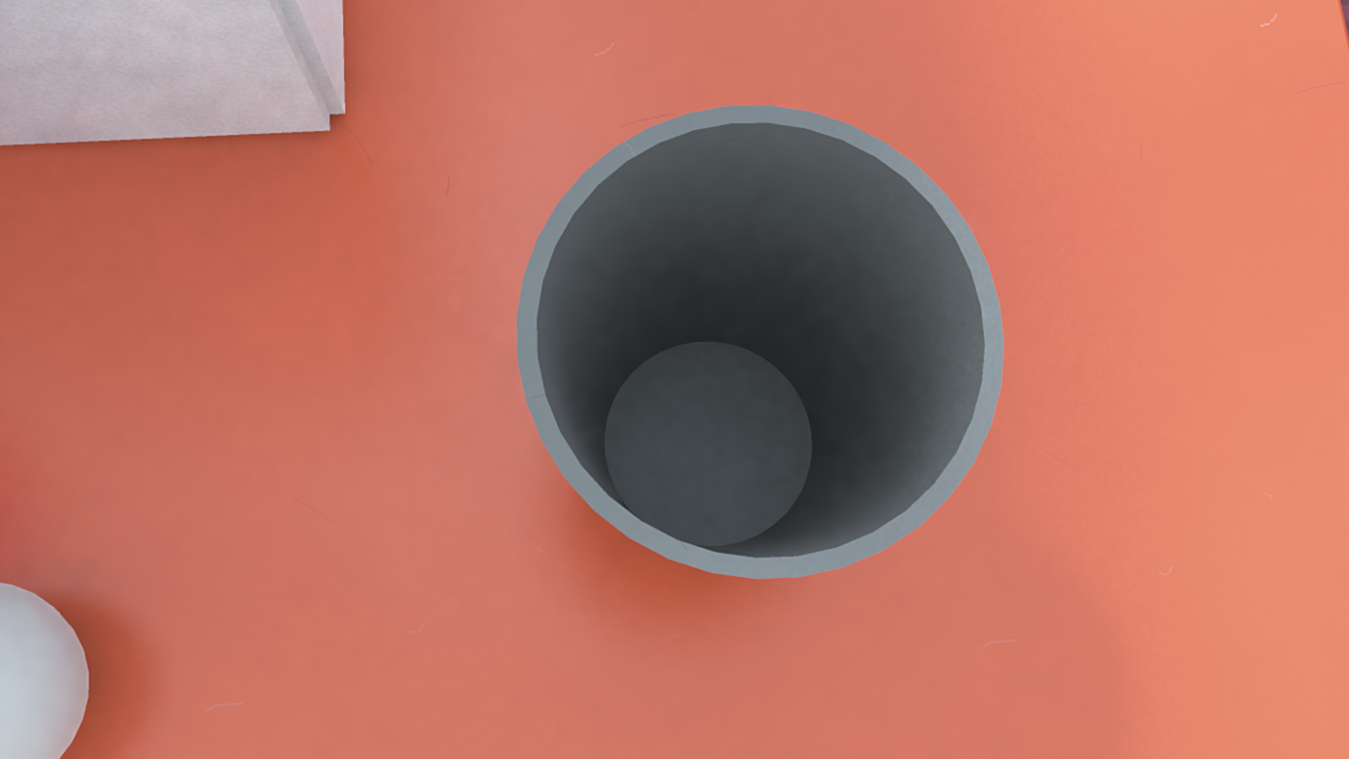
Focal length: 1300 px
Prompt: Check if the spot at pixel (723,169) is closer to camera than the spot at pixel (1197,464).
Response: yep

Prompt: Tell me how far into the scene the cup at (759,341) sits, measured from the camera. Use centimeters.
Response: 28.3 centimeters

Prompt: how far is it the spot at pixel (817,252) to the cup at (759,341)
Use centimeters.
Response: 4.8 centimeters

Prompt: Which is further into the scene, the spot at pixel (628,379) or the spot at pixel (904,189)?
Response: the spot at pixel (628,379)

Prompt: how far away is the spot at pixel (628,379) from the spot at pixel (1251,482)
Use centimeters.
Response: 14.3 centimeters

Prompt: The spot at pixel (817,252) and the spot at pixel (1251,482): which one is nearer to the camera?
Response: the spot at pixel (817,252)

